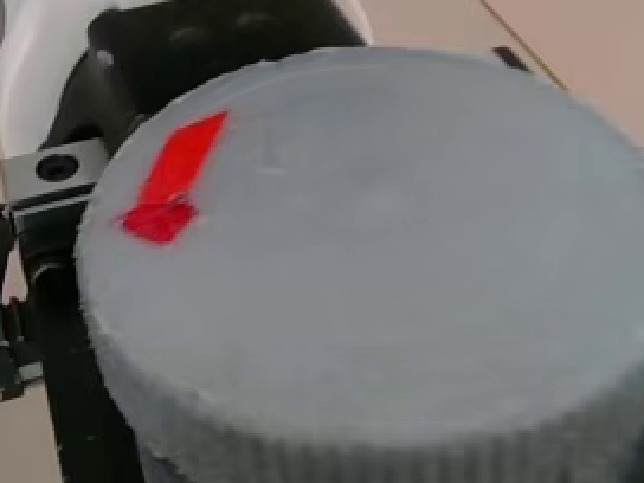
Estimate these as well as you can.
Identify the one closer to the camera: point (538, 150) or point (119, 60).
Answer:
point (538, 150)
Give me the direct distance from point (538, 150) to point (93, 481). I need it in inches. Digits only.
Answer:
2.1
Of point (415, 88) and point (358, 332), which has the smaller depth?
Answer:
point (358, 332)
